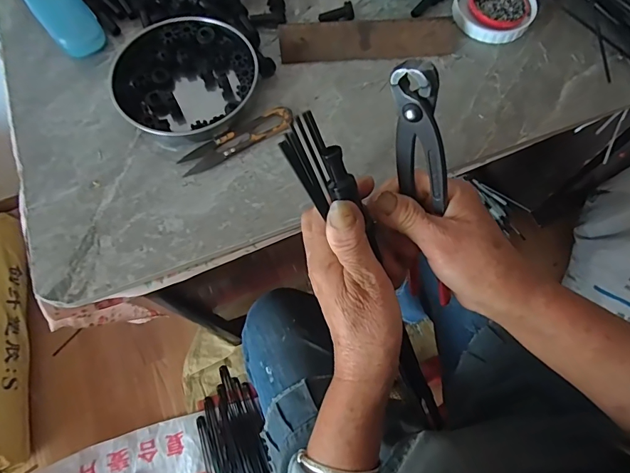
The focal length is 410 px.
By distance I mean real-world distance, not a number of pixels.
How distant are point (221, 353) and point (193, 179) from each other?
2.485 feet

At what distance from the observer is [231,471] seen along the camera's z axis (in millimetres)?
985

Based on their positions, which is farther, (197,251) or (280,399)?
(280,399)

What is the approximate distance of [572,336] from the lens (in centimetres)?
26.0

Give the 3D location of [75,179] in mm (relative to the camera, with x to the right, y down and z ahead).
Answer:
(-226, -54, 403)

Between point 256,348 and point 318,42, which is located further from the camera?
point 256,348

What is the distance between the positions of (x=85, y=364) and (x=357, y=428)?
106.6cm

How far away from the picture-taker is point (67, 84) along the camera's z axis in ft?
1.462

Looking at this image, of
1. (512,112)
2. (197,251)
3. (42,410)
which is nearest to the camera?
(197,251)

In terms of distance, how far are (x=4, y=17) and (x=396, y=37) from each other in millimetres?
449

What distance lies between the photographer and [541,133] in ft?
1.309

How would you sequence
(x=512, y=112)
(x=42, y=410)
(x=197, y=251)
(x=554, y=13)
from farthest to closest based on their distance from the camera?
(x=42, y=410) → (x=554, y=13) → (x=512, y=112) → (x=197, y=251)

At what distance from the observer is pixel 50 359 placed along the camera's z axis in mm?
1105

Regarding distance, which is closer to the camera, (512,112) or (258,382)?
(512,112)

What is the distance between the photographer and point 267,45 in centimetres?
45.7

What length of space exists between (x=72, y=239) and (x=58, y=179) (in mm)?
67

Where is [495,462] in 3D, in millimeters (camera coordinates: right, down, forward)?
(158, 197, 348)

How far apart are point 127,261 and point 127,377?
33.94 inches

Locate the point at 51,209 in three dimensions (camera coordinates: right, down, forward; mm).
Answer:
(-240, -25, 390)

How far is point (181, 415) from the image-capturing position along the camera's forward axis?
1.052 meters

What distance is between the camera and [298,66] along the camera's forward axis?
1.454 feet

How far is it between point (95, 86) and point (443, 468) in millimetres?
512

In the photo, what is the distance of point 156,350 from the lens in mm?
1113
